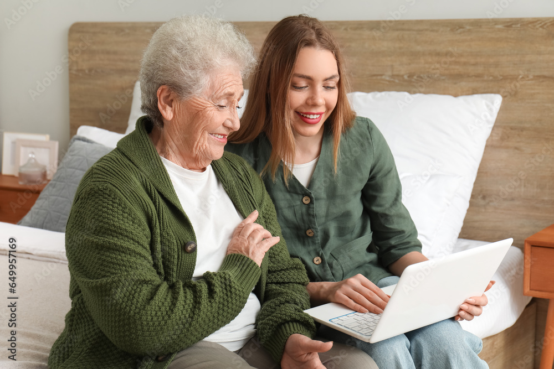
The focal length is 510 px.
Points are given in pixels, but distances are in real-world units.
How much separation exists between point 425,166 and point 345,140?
1.63ft

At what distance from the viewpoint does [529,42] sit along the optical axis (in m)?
1.78

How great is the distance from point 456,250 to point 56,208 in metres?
1.53

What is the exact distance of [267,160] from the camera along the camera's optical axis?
1366 mm

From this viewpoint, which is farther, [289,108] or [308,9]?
[308,9]

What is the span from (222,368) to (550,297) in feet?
3.48

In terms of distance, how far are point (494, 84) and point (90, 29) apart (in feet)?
6.39

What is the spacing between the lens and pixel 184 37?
3.48 ft

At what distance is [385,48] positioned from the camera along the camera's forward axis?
200 centimetres

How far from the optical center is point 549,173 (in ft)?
5.91

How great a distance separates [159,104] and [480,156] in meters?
1.24

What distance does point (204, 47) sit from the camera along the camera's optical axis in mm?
1068

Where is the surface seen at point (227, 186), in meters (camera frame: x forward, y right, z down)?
(1.17, -0.11, 0.00)

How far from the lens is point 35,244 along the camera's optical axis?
1691mm

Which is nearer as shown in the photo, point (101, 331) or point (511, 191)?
point (101, 331)

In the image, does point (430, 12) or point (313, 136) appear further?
point (430, 12)

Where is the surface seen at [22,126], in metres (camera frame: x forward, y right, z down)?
(2.93, -1.47, -0.33)

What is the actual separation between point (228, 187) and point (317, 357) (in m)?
0.42

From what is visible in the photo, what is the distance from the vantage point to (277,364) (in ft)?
3.53

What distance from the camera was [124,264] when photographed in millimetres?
902

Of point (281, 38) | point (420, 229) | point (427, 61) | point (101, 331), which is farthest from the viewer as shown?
point (427, 61)

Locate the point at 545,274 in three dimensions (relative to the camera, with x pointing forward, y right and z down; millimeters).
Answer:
(1479, 783, 263)

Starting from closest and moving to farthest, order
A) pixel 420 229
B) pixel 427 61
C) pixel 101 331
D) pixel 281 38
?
1. pixel 101 331
2. pixel 281 38
3. pixel 420 229
4. pixel 427 61
